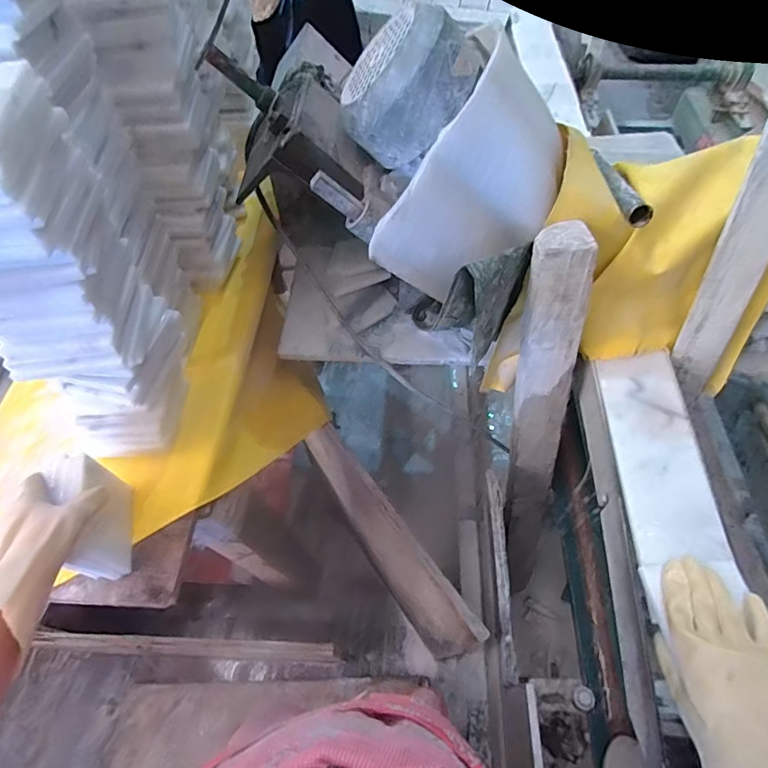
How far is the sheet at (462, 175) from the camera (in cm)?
53.9
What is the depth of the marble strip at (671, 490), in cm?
56.7
